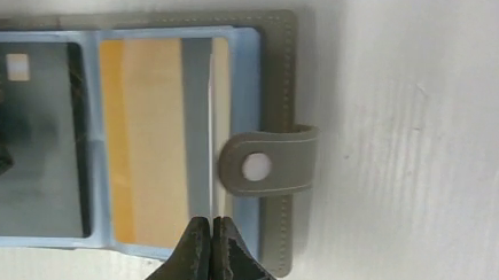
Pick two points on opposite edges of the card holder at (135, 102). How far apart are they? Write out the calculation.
True size ≈ 10.1 cm
Edge pixels: (122, 15), (126, 253)
Apparent size = √((126 - 122)² + (253 - 15)²) = 238 px
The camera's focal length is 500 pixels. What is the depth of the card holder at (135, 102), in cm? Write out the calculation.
Distance from the camera = focal length × true size / apparent size = 500 × 10.1 / 238 = 21.2 cm
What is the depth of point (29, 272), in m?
0.244
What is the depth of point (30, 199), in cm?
21.4
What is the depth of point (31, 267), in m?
0.243
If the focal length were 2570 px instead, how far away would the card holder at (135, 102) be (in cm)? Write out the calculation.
Distance from the camera = focal length × true size / apparent size = 2570 × 10.1 / 238 = 109.1 cm
